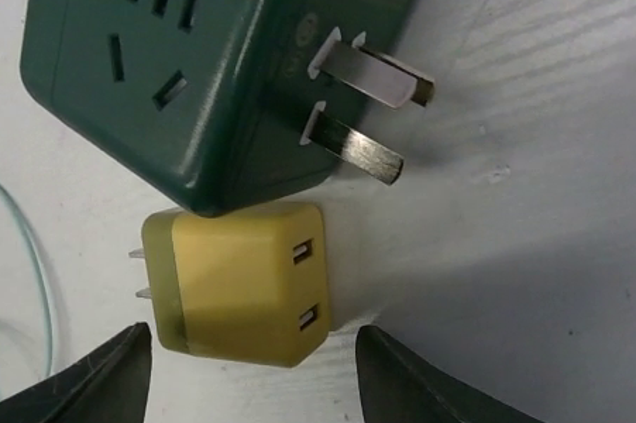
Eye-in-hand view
To centre the green power strip in a zoomed-in view, which direction should the image itself be dragged, right or left?
right
If the gripper always grabs whichever remaining object is closest to the camera, would it grab the green power strip later than the yellow plug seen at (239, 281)?
no
Scanning the photo from top to bottom, do you reach the green power strip before the yellow plug?
yes
Assuming x increases rightward, does the green power strip have a smaller x-coordinate than the image's centre pixel?
yes
